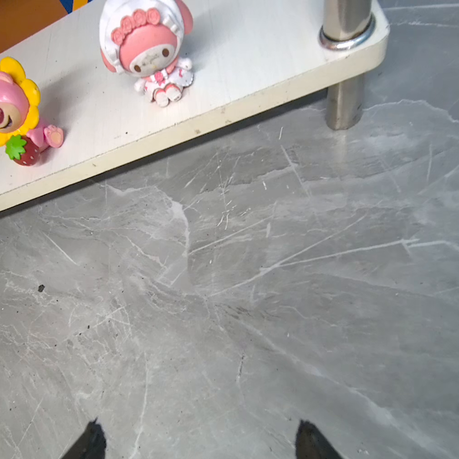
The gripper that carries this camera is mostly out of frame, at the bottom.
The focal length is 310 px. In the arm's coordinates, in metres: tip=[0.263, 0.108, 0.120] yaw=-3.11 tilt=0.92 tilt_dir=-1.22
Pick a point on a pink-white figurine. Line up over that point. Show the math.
Pink-white figurine: at (144, 27)
Going straight down, the gripper lands at: (263, 417)
Error right in the image ≈ -0.031 m
Error up in the image ≈ 0.194 m
Image right, in the arm's axes = (cos(yaw), sin(yaw)) = (cos(-3.11), sin(-3.11)) = (-1.000, -0.032)
Image up, in the arm's axes = (-sin(yaw), cos(yaw)) = (0.032, -1.000)
Move = error right × image right + error up × image up = -0.031 × (-1.000, -0.032) + 0.194 × (0.032, -1.000) = (0.037, -0.193) m
Goal = tip + move = (0.263, 0.108) + (0.037, -0.193) = (0.300, -0.085) m
Distance to move = √(0.037² + (-0.193)²) = 0.197 m
Lined up already (within 0.02 m)? 0.197 ≥ 0.02, so no
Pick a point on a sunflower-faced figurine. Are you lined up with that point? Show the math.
Sunflower-faced figurine: at (5, 95)
Going straight down, the gripper lands at: (263, 417)
Error right in the image ≈ -0.143 m
Error up in the image ≈ 0.194 m
Image right, in the arm's axes = (cos(yaw), sin(yaw)) = (cos(-3.11), sin(-3.11)) = (-1.000, -0.032)
Image up, in the arm's axes = (-sin(yaw), cos(yaw)) = (0.032, -1.000)
Move = error right × image right + error up × image up = -0.143 × (-1.000, -0.032) + 0.194 × (0.032, -1.000) = (0.149, -0.189) m
Goal = tip + move = (0.263, 0.108) + (0.149, -0.189) = (0.412, -0.081) m
Distance to move = √(0.149² + (-0.189)²) = 0.241 m
Lined up (within 0.02 m)? 0.241 ≥ 0.02, so no
